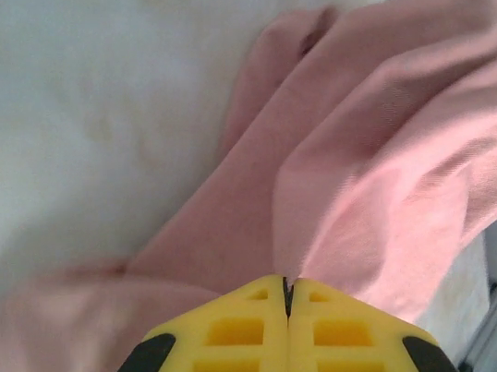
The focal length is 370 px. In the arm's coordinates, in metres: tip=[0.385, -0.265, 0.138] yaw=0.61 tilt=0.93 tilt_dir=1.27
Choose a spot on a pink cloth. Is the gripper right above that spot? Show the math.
Pink cloth: at (391, 125)
Spot straight below the gripper: (103, 242)
Gap right in the image ≈ 0.058 m
Gap up in the image ≈ 0.053 m
Image right, in the arm's axes = (cos(yaw), sin(yaw)) = (cos(0.61), sin(0.61)) = (0.820, 0.573)
Image up, in the arm's axes = (-sin(yaw), cos(yaw)) = (-0.573, 0.820)
Move = gap right * image right + gap up * image up = 0.058 * (0.820, 0.573) + 0.053 * (-0.573, 0.820) = (0.017, 0.077) m
Target = tip + move = (0.385, -0.265) + (0.017, 0.077) = (0.402, -0.188) m
Distance to move = sqrt(0.017^2 + 0.077^2) = 0.079 m
Lined up (within 0.02 m)? 0.079 >= 0.02, so no
